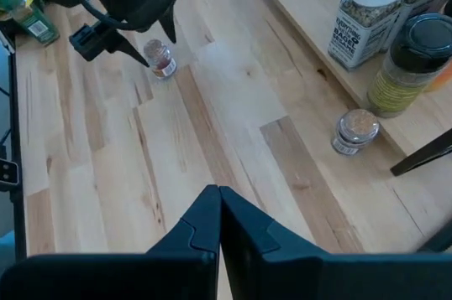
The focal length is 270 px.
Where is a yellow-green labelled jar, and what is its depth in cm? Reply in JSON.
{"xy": [422, 51], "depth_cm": 21.1}
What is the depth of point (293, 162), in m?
0.357
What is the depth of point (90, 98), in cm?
49.6
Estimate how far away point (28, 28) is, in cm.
53.7
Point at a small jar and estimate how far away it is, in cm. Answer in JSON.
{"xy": [357, 126], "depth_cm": 29.4}
